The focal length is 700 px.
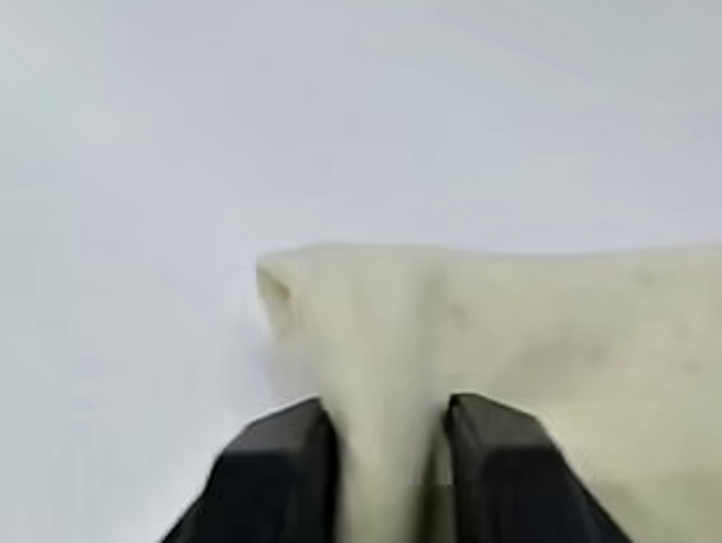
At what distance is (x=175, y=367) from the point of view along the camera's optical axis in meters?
0.10

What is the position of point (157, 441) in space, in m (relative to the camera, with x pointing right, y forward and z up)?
(-0.027, 0.096, -0.023)

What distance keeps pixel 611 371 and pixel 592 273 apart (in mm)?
19

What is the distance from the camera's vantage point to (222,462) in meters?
0.07

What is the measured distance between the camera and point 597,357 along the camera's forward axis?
9.9cm

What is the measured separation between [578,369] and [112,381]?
66mm

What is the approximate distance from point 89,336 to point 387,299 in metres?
0.04

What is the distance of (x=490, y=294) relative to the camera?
0.10 m

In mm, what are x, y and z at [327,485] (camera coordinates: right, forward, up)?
(-4, 70, -22)

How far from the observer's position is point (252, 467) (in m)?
0.07

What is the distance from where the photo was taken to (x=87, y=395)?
10.3cm

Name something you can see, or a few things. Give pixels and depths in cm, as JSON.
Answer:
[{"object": "fabric", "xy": [392, 395], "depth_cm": 9.0}]

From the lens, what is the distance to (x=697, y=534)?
7.8cm

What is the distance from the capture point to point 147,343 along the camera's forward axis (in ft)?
0.35
